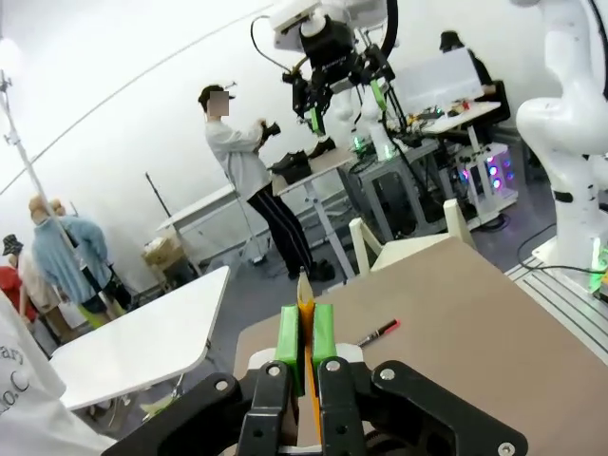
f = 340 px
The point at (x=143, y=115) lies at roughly 3.584 m from the camera.
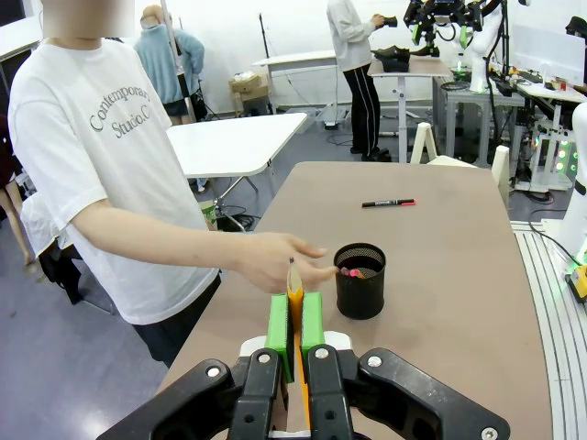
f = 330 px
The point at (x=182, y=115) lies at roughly 2.801 m from the camera.
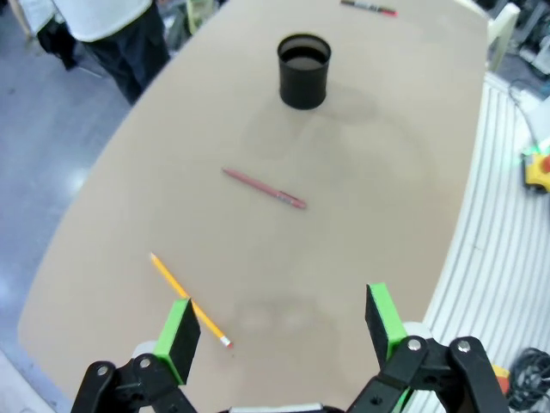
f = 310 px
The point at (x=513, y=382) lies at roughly 0.448 m from the camera.
